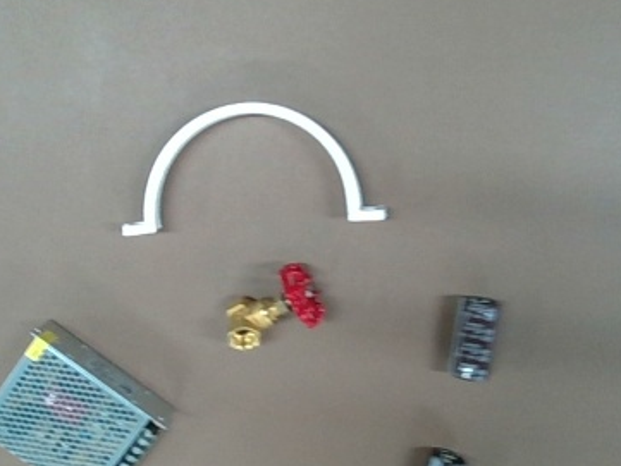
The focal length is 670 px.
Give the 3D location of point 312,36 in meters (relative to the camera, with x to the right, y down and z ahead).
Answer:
(0.001, -0.145, 0.507)

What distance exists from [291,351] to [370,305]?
7.5 centimetres

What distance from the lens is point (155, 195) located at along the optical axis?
0.51m

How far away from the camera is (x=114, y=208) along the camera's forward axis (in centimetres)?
52.6

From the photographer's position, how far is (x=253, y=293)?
0.53 metres

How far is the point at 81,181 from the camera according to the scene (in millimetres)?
523

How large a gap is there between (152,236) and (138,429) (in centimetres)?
15.4

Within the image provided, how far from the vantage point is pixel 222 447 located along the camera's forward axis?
21.79 inches

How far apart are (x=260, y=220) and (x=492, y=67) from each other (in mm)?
207

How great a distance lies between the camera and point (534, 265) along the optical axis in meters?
0.53

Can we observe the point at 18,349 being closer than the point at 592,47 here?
No

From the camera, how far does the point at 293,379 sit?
54.4 centimetres

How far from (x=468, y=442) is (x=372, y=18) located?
1.135ft

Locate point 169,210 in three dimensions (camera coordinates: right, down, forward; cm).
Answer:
(-11.2, -1.7, 52.6)

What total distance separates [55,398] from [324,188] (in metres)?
0.27

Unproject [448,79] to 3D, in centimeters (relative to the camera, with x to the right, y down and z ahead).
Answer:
(10.1, -11.3, 51.0)

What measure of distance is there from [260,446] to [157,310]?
14.5cm

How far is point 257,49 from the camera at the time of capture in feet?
1.67

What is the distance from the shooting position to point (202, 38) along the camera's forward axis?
0.51 meters

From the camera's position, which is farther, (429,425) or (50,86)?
(429,425)

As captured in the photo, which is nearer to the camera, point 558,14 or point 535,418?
point 558,14
